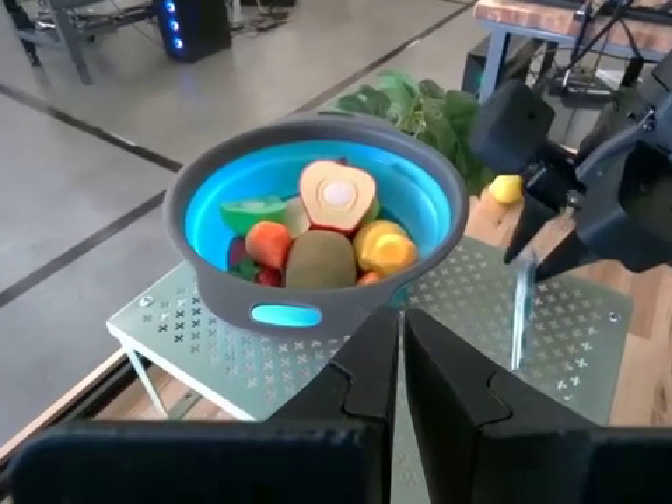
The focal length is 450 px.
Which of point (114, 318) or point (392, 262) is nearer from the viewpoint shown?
point (392, 262)

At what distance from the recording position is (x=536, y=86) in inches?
98.16

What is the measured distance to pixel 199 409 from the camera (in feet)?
1.437

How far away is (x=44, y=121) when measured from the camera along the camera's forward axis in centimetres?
270.8

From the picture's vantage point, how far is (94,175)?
2.288 metres

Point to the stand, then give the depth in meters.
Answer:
(563,322), 0.316 meters

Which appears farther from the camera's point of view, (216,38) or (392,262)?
(216,38)

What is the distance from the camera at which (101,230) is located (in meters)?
1.971

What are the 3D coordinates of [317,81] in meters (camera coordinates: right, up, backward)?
(-0.125, 1.164, -3.121)

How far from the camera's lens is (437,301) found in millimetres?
334

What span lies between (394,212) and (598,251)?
15.2cm

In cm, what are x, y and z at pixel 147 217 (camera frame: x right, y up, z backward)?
(-82.7, 15.1, -203.3)

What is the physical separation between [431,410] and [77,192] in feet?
8.083

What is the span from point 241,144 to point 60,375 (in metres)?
1.412

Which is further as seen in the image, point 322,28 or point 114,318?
point 322,28

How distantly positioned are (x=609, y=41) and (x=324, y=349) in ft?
5.114

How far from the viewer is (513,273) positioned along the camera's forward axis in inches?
13.89

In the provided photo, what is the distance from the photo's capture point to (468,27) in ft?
13.161
